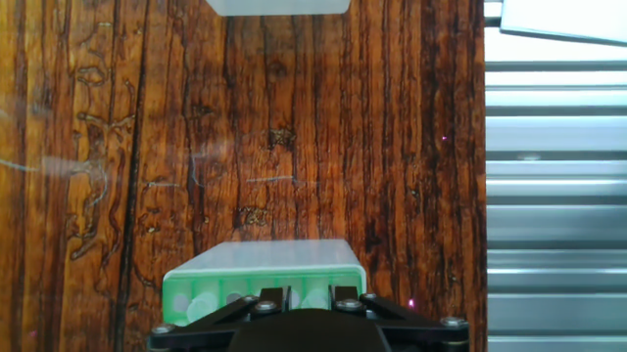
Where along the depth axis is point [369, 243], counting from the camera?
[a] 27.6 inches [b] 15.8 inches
b
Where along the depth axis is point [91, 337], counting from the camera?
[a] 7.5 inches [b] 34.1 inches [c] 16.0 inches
c
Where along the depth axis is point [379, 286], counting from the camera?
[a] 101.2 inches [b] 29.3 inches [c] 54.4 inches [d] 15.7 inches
d
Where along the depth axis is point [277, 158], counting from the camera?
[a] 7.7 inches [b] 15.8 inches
b
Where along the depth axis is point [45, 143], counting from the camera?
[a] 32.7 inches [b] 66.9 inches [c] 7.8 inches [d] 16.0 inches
d
